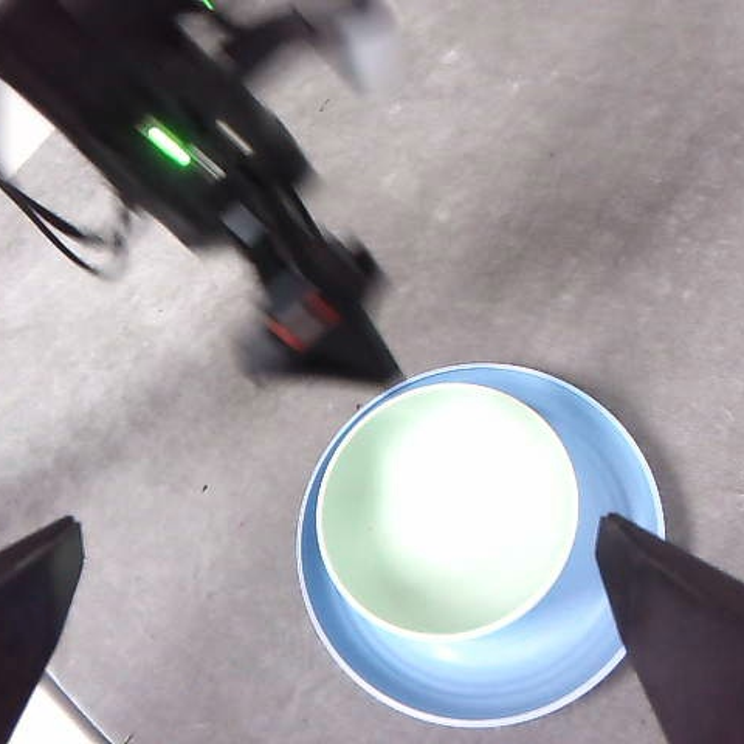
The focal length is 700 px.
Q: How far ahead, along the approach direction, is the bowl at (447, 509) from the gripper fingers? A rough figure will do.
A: Approximately 25cm.
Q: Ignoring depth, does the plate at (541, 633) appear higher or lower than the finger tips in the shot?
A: Lower.
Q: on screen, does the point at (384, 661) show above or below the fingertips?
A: Below.
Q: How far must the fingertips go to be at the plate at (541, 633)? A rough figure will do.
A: Approximately 28cm.
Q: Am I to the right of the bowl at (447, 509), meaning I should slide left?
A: No.
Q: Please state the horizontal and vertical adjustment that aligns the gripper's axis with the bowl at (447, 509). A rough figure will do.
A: Right 6cm, then down 15cm.
